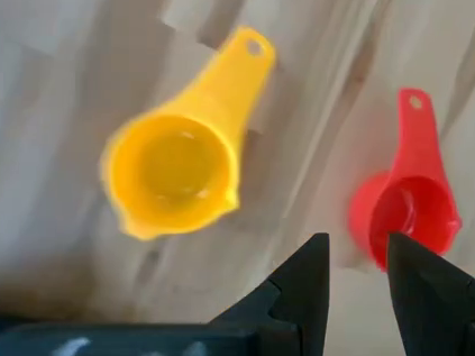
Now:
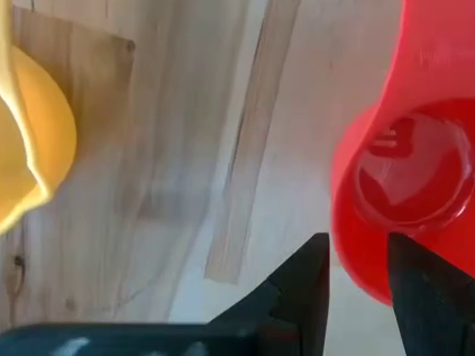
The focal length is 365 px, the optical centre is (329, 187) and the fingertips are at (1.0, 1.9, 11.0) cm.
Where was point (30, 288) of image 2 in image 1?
[156, 276]
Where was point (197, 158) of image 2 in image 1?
[276, 200]
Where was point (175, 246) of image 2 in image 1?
[254, 249]
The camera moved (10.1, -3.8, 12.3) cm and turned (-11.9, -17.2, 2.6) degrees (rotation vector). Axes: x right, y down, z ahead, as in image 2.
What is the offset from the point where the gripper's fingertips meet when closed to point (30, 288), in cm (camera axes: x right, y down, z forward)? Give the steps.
Same point in image 1: (156, 276)
Lens distortion: small
Without the rotation = (156, 276) rotated by (11.9, 17.2, -2.6) degrees = (282, 198)
Parallax in x = 282 - 30 = 252 px
Pixels from centre = 282 - 329 = -47 px
Depth = (focal length × move right - pixels from centre × move ahead) / parallax = (365 × 10.1 - (-47) × 12.3) / 252 = (3686.5 - (-578.1)) / 252 = 4264.6 / 252 = 16.9 cm
Right of the camera ≈ -14.0 cm
Down from the camera ≈ 4.7 cm
Offset = (right, down, depth) - fingertips = (-14.0, 4.7, 16.9) - (1.0, 1.9, 11.0) = (-15.0, 2.8, 5.9) cm
Between the fingers? no
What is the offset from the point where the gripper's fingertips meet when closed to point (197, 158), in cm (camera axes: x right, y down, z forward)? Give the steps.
Same point in image 1: (276, 200)
Lens distortion: small
Without the rotation = (276, 200) rotated by (11.9, 17.2, -2.6) degrees = (386, 123)
Parallax in x = 386 - 197 = 189 px
Pixels from centre = 386 - 329 = 57 px
Depth = (focal length × move right - pixels from centre × move ahead) / parallax = (365 × 10.1 - 57 × 12.3) / 189 = (3686.5 - 701.1) / 189 = 2985.4 / 189 = 15.8 cm
Right of the camera = (x - centre x) × depth / focal length = (197 - 329) × 15.8 / 365 = -5.7 cm
Down from the camera = (y - centre y) × depth / focal length = (158 - 187) × 15.8 / 365 = -1.3 cm
Offset = (right, down, depth) - fingertips = (-5.7, -1.3, 15.8) - (1.0, 1.9, 11.0) = (-6.7, -3.2, 4.8) cm
Between the fingers? no
